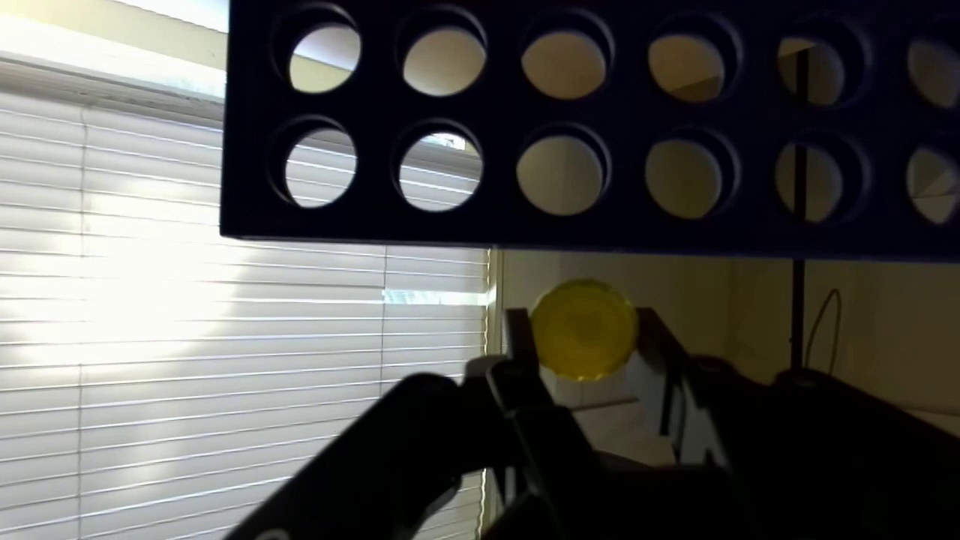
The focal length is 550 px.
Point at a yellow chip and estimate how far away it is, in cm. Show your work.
Location: (585, 316)
Endpoints: (576, 279), (594, 378)
Size in the image = sqrt((594 - 576)^2 + (378 - 279)^2) = 101 px
Real size: about 2.8 cm
Depth = focal length * real size / size in the image = 550 * 2.8 / 101 = 15.2 cm
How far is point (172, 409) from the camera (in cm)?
56.7
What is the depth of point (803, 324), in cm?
107.5
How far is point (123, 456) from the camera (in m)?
0.540
